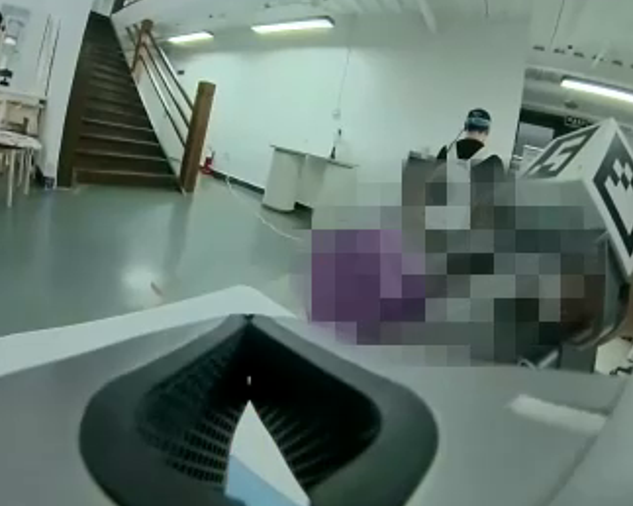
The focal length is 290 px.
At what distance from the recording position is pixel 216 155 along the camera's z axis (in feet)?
12.939

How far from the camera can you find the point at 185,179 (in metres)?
2.929

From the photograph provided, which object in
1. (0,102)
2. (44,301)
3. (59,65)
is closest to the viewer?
(44,301)

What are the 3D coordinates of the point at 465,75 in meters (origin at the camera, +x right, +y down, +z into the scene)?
(1.596, -1.659, 2.588)

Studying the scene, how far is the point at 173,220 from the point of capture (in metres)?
2.150

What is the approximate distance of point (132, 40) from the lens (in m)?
3.308

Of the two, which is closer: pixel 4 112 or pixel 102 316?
pixel 102 316

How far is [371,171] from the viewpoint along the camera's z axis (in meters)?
3.141

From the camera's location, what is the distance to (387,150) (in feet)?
9.946

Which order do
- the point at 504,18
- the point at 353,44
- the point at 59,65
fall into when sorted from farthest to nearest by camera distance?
the point at 353,44, the point at 504,18, the point at 59,65

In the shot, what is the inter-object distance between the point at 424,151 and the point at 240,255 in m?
2.116

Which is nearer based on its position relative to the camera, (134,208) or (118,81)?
(134,208)

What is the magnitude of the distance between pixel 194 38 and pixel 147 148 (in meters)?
2.250

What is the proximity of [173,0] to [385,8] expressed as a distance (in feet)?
9.209

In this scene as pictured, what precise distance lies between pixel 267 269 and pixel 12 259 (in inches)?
56.61

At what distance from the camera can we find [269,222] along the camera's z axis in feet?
9.443

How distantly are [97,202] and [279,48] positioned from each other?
3025 mm

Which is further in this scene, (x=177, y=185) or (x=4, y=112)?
(x=177, y=185)

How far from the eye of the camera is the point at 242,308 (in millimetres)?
692

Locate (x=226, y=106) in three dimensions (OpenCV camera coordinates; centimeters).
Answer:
(-123.9, -205.6, 370.5)

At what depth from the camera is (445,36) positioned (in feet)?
8.369

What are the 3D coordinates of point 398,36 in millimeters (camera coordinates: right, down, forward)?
(1033, -2281, 2722)

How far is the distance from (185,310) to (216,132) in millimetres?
3912
